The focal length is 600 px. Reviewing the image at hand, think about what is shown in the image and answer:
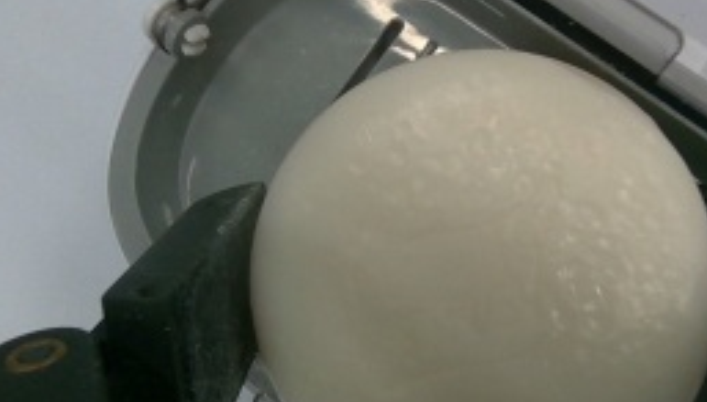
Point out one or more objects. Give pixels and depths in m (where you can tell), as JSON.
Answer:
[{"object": "open clear plastic container", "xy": [257, 94]}, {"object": "white ball", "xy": [485, 279], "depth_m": 0.073}]

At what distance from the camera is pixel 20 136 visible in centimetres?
17.9

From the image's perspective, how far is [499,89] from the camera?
0.077m

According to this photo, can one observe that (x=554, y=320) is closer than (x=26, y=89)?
Yes

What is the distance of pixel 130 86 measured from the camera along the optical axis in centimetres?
17.0

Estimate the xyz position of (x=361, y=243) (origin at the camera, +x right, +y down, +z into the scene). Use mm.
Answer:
(1, 5, 78)

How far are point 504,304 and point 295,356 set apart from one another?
29 millimetres

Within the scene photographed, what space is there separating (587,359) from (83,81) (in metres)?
0.155

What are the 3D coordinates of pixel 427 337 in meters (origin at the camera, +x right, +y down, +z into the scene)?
(0.010, 0.017, 0.075)

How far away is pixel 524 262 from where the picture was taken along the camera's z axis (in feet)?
0.238

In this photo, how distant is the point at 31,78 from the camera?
7.05 inches

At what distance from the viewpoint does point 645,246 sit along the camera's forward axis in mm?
71

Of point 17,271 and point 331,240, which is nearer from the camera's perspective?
point 331,240

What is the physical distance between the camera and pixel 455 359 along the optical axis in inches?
2.94

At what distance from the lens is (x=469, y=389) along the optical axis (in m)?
0.074

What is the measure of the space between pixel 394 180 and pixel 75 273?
0.127 m

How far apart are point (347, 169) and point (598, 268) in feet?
0.112

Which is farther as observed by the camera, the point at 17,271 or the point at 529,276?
the point at 17,271
